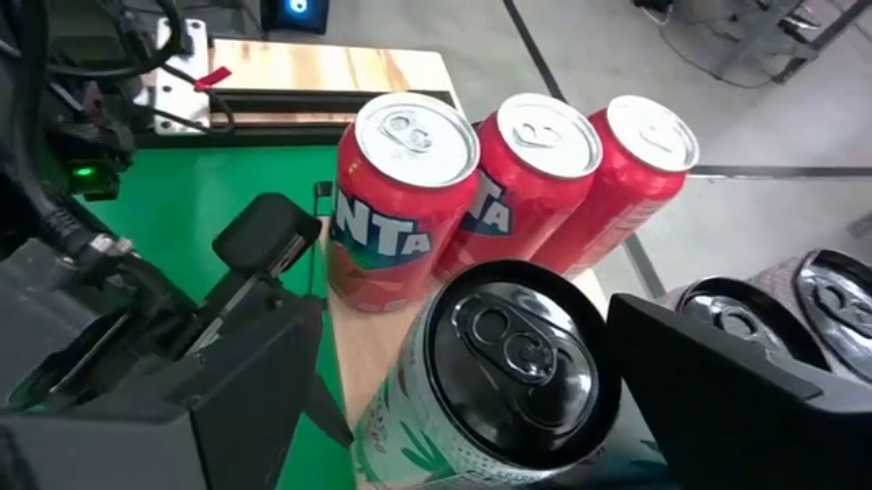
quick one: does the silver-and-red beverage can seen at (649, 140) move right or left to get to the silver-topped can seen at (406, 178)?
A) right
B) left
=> B) left
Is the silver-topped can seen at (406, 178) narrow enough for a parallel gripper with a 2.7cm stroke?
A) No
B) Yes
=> A) No
